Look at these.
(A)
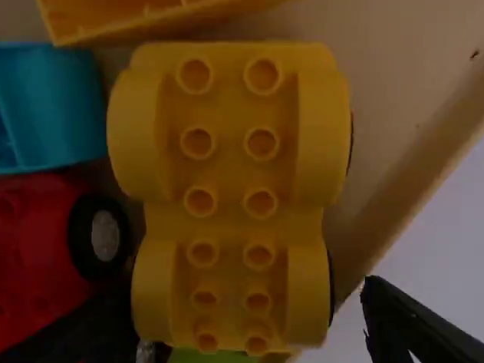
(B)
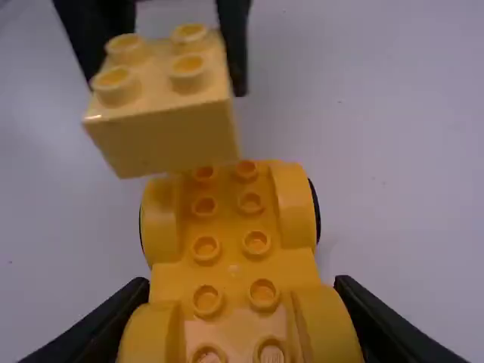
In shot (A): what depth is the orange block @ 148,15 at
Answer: about 72 mm
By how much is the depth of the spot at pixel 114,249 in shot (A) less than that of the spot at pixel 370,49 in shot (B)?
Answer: 112 mm
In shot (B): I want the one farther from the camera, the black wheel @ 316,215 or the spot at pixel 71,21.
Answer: the black wheel @ 316,215
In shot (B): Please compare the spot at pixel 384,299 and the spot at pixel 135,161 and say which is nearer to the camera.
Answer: the spot at pixel 135,161
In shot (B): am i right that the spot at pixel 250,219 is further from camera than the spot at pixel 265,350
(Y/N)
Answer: Y
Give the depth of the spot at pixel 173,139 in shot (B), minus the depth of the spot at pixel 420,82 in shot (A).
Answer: -25 mm
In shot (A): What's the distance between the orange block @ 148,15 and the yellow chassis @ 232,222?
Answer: about 55 mm
